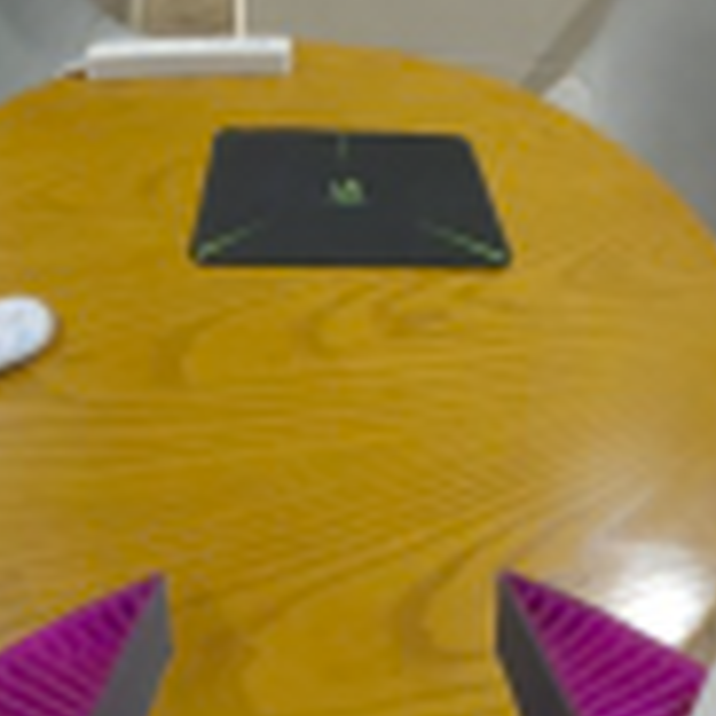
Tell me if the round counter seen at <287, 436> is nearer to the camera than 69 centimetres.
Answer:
yep
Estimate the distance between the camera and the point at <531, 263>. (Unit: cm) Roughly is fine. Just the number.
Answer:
53
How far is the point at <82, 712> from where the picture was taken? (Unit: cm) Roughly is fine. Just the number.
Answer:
10
